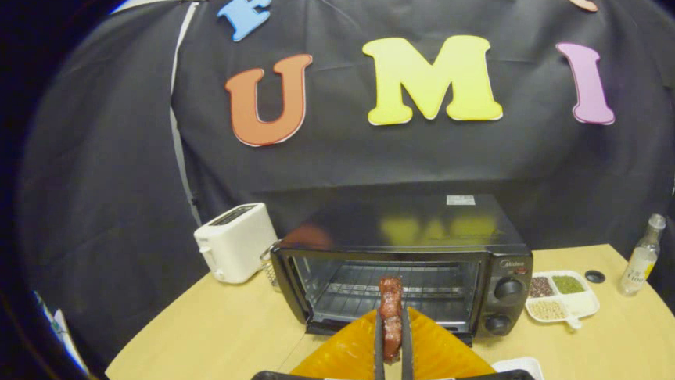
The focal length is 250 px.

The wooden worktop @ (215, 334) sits 38.2 cm from the camera.
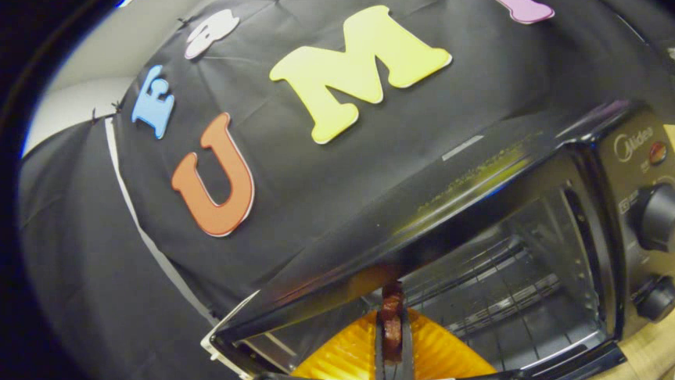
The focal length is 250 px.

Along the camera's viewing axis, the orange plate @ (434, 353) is 7.7 cm out.
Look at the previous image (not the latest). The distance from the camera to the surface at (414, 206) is 39.7 cm.
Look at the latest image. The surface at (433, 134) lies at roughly 44.7 cm from the camera.
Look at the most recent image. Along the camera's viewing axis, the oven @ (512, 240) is 27.6 cm out.
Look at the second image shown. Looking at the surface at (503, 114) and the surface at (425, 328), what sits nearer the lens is the surface at (425, 328).
